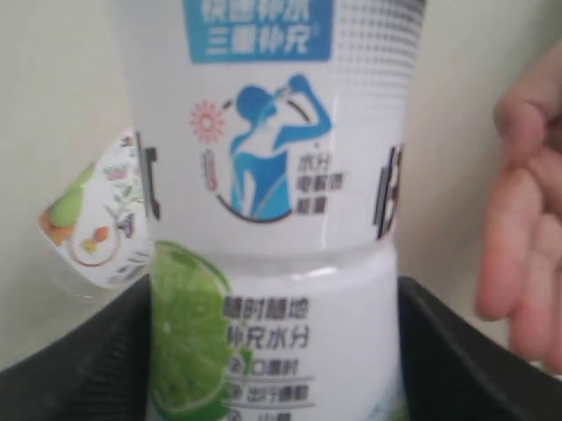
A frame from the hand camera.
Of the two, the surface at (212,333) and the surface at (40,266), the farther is the surface at (40,266).
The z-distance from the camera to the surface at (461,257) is 28.2cm.
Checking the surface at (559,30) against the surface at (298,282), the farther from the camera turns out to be the surface at (559,30).
